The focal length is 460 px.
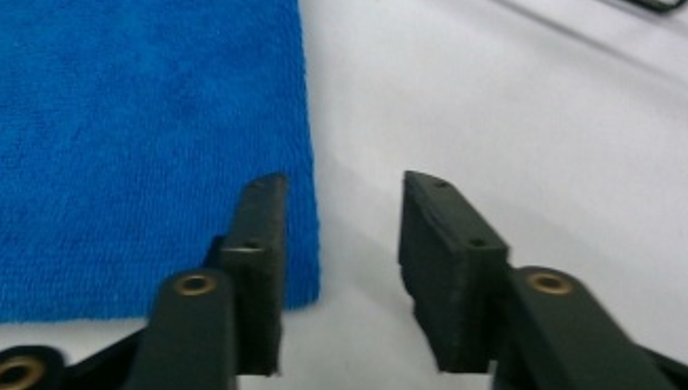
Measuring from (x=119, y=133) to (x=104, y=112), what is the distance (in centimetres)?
1.3

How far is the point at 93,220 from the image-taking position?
0.391 ft

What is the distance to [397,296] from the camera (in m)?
0.131

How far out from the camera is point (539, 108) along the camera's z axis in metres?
0.157

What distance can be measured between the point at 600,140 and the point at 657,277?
4.4 cm

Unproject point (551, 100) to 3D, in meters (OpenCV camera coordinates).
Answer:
(0.069, -0.032, 0.159)

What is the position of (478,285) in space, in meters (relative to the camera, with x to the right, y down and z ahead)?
(0.022, 0.015, 0.077)

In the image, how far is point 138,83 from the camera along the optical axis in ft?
0.507

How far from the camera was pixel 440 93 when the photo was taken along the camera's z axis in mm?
159

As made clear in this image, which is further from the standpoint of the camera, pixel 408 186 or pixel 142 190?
pixel 142 190

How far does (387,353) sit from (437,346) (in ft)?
0.134

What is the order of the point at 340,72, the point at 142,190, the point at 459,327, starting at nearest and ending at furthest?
the point at 459,327 < the point at 142,190 < the point at 340,72

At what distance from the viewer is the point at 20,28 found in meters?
0.162

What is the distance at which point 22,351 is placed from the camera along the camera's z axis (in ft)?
0.186

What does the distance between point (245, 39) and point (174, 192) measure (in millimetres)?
68

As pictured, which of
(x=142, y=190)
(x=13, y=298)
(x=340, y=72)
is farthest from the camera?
(x=340, y=72)

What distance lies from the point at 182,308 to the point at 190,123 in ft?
0.306

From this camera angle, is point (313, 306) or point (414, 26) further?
point (414, 26)

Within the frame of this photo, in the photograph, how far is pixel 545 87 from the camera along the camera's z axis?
0.161m

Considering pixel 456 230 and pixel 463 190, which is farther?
pixel 463 190

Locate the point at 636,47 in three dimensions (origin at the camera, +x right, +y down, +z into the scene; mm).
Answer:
(102, -52, 168)

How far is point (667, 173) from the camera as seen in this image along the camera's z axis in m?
0.148

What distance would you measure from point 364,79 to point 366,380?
0.321 feet
